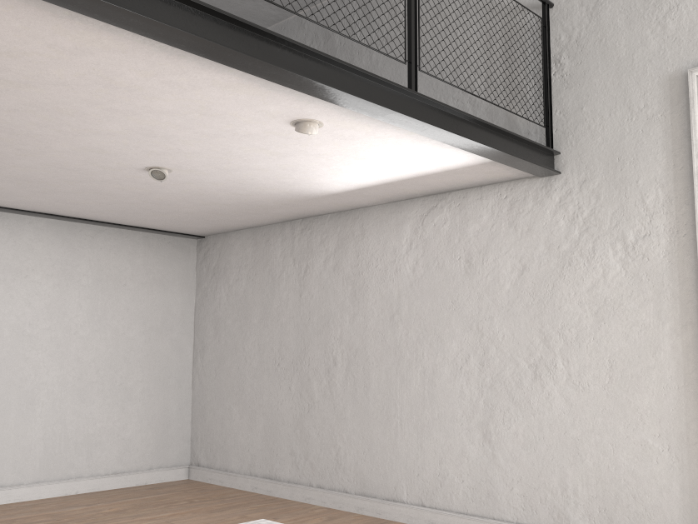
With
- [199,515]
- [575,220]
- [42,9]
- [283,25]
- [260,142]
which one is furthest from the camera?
[283,25]

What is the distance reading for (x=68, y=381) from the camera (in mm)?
6631

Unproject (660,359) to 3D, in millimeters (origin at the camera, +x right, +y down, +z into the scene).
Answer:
(1839, 576, 4371)

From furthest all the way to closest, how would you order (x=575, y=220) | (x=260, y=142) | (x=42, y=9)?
(x=575, y=220) → (x=260, y=142) → (x=42, y=9)

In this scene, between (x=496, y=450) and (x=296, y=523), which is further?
(x=296, y=523)

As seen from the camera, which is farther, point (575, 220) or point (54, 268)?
point (54, 268)

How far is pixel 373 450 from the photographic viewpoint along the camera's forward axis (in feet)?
19.1

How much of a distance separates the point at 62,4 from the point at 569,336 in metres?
3.55

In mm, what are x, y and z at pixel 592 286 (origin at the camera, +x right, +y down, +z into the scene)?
(1550, 159, 4706)

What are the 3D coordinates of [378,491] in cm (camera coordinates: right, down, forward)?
(23, 179, 575)

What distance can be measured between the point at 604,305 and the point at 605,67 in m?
1.54

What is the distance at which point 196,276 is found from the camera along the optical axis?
25.3ft

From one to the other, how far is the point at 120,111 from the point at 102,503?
3797mm

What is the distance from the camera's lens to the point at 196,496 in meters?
6.52

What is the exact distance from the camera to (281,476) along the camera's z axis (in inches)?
257

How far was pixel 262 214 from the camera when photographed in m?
6.46

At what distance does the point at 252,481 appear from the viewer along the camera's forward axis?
22.1ft

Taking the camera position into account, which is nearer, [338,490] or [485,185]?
[485,185]

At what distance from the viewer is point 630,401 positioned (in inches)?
176

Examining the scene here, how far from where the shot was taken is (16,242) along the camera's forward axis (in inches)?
252

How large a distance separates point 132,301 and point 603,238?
4.50m

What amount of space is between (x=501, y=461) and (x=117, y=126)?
3273mm

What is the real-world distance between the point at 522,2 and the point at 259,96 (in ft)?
8.64
